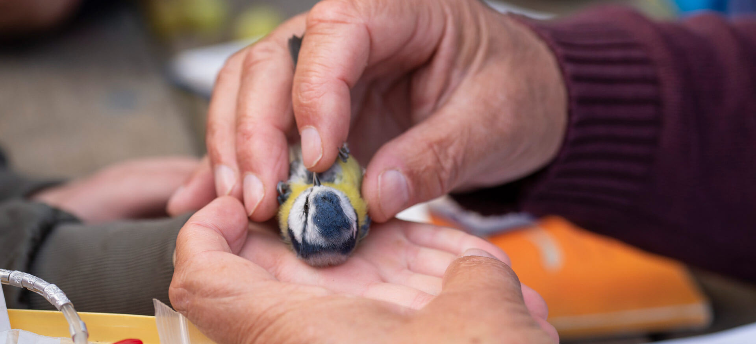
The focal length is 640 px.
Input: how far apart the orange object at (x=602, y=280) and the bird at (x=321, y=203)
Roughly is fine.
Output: Around 195 millimeters.
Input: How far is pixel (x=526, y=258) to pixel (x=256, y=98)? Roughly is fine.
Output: Around 187 millimeters.
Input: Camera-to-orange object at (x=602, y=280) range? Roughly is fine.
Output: I'd say 336 millimeters.
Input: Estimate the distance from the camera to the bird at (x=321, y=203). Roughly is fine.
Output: Looks like 204 millimeters.
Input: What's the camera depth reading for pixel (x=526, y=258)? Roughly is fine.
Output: 346 millimeters from the camera.
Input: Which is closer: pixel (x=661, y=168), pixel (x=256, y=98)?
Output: That's pixel (x=256, y=98).
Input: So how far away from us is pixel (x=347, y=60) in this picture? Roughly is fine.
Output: That's 210 millimeters.
